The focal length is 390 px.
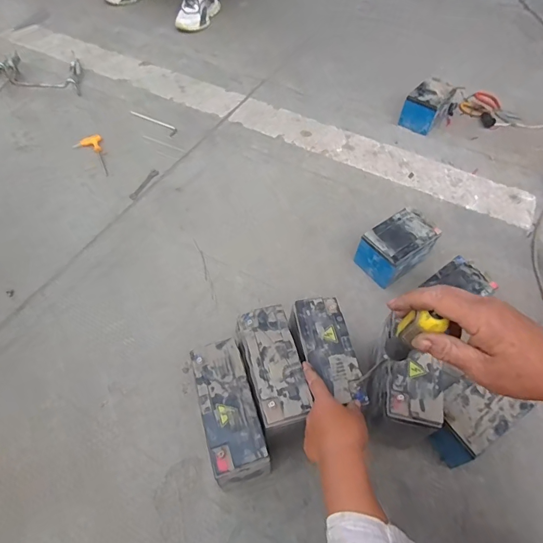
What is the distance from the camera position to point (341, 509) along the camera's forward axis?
0.391m

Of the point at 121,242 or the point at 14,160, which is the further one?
the point at 14,160

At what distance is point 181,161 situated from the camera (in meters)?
1.118

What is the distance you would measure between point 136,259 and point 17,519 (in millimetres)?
514

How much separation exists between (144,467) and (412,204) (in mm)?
871

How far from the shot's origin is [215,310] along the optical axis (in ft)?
2.729

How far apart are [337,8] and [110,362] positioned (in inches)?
82.25

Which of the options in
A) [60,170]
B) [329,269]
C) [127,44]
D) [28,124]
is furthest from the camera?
[127,44]

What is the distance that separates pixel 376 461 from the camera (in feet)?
2.179

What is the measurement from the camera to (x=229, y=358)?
0.581 meters

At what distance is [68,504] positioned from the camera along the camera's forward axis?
0.621m

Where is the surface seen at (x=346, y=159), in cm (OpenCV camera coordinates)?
(22.1, -33.1, 115.4)

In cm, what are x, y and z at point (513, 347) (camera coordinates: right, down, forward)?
(18.9, 6.0, 30.7)

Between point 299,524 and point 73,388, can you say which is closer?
point 299,524

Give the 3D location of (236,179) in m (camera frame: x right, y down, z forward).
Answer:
(-0.098, -0.260, 1.092)

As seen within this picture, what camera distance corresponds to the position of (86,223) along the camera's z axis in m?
0.958

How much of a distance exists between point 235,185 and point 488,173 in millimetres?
750

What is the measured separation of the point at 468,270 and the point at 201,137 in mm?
839

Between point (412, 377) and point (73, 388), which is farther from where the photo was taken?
point (73, 388)

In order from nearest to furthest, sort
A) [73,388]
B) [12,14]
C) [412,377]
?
1. [412,377]
2. [73,388]
3. [12,14]

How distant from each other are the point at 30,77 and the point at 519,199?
1653mm

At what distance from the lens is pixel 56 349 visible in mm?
762

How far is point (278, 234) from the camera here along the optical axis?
0.967 metres
